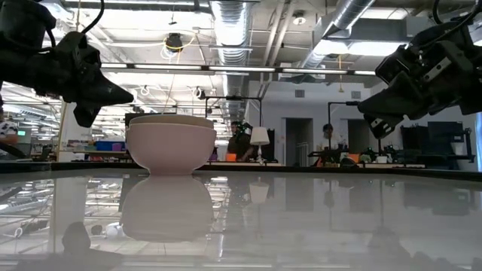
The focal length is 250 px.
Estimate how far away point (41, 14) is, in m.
0.40
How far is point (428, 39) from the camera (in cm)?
40.2
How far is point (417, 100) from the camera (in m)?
0.34
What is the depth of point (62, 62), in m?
0.35
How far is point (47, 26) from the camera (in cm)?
41.4
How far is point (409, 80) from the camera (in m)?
0.35
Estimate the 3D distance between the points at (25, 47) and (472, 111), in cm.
74.8
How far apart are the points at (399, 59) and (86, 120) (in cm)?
55.2
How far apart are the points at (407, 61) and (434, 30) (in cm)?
7.5
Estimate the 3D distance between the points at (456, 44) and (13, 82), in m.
0.64
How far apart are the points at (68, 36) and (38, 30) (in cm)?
10.2
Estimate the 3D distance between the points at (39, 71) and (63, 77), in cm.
3.4
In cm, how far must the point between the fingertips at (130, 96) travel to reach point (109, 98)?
3.4
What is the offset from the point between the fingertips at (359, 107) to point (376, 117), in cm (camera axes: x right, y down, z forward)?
3.1, 1.4, 1.0
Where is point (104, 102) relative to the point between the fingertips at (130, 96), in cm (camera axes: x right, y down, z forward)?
-4.1, 1.3, -1.3
